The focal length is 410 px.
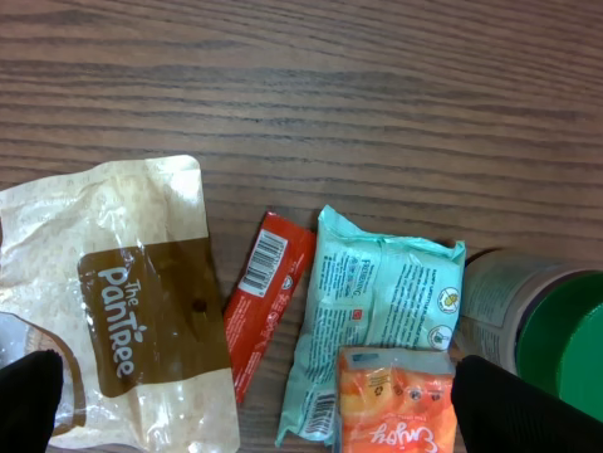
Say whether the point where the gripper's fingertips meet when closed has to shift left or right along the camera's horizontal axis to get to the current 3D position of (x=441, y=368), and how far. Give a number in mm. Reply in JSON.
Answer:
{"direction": "right", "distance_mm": 72}

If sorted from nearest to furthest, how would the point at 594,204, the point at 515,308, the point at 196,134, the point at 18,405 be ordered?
the point at 18,405
the point at 515,308
the point at 196,134
the point at 594,204

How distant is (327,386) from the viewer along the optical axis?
0.687 ft

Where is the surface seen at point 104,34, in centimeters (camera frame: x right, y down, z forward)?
(-9.9, -9.6, 19.4)

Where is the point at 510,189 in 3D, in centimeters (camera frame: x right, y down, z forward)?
(11.4, -2.0, 23.6)

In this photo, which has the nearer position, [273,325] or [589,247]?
[273,325]

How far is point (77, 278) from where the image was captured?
0.595 feet

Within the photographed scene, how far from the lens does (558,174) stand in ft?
0.784

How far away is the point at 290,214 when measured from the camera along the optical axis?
218 mm

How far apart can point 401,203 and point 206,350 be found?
129mm

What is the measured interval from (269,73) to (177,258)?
10.6 cm

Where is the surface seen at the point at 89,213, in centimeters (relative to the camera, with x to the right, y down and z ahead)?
(-10.3, -0.6, 18.8)

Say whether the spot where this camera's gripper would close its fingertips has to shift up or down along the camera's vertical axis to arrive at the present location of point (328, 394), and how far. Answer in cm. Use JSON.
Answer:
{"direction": "down", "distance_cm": 5.2}

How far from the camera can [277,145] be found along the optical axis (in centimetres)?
21.3

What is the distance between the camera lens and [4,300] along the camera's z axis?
179mm

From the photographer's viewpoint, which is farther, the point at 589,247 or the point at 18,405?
the point at 589,247

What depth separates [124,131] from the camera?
20.0 centimetres

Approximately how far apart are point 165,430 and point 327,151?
0.166 m

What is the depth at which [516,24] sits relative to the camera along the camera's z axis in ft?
0.741

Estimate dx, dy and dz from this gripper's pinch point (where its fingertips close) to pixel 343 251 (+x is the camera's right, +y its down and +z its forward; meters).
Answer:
(0.029, -0.023, 0.104)

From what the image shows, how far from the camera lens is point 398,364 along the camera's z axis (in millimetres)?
189

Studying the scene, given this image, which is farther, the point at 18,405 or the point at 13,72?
the point at 13,72

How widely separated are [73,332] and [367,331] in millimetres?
143

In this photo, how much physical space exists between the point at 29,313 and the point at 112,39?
0.140 metres

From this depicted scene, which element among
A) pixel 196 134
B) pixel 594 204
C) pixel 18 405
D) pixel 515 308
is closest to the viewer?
pixel 18 405

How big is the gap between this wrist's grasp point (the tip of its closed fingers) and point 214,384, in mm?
127

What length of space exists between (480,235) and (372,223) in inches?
2.43
